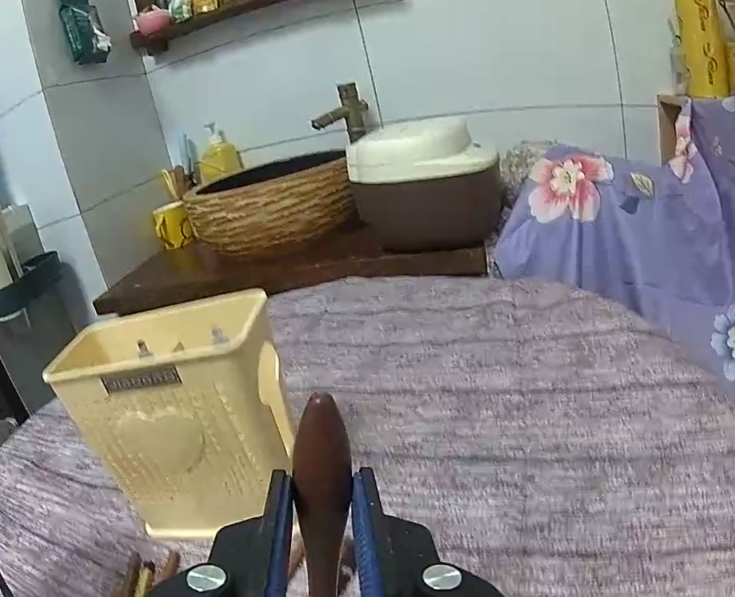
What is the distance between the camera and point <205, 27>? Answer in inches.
Around 42.9 in.
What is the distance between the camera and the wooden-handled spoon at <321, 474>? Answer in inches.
Around 4.7 in.
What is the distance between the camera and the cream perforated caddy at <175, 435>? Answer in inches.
Around 10.5 in.
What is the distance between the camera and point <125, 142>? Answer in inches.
Around 42.3 in.
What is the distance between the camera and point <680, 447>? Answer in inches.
Around 11.7 in.
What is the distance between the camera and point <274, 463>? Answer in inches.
Around 11.1 in.
